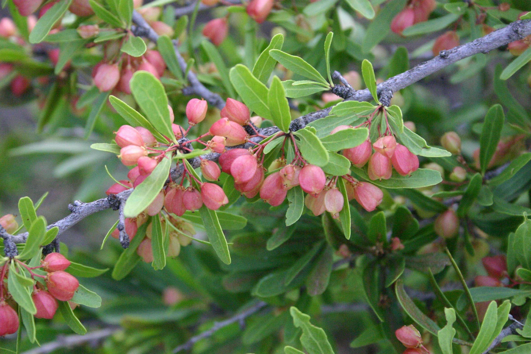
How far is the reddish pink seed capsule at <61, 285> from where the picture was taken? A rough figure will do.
0.22 m from the camera.
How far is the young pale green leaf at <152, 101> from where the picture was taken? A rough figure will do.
0.19 m from the camera.
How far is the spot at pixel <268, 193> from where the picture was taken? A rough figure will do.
0.22 m from the camera.
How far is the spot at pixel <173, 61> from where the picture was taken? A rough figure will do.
0.30 m from the camera.
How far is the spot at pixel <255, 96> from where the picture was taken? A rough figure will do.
0.21 m from the camera.
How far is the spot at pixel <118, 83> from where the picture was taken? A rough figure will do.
0.30 m from the camera.
